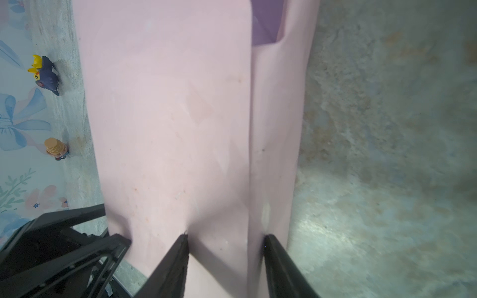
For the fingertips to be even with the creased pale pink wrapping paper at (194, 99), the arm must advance 0.8 centimetres.
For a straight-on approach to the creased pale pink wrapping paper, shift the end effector 1.5 centimetres to the left and 7.4 centimetres up.
